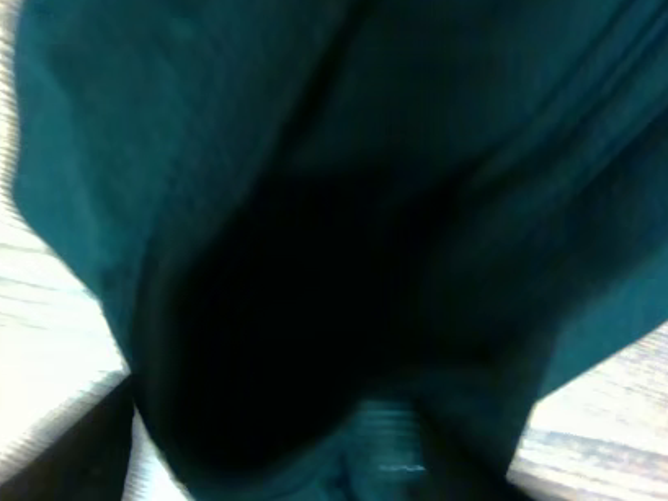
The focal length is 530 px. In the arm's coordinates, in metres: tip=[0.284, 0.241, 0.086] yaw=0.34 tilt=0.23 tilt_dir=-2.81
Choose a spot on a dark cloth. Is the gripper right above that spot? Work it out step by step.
Dark cloth: at (402, 165)
Going straight down, the gripper lands at: (323, 201)
Gap right in the picture ≈ 0.023 m
Gap up in the picture ≈ 0.014 m
Picture right, in the arm's axes = (cos(yaw), sin(yaw)) = (cos(0.34), sin(0.34)) = (0.943, 0.333)
Picture up, in the arm's axes = (-sin(yaw), cos(yaw)) = (-0.333, 0.943)
Move = gap right * picture right + gap up * picture up = 0.023 * (0.943, 0.333) + 0.014 * (-0.333, 0.943) = (0.017, 0.021) m
Goal = tip + move = (0.284, 0.241) + (0.017, 0.021) = (0.301, 0.262) m
Length of the move = sqrt(0.017^2 + 0.021^2) = 0.027 m
Lined up (within 0.02 m)? 0.027 >= 0.02, so no
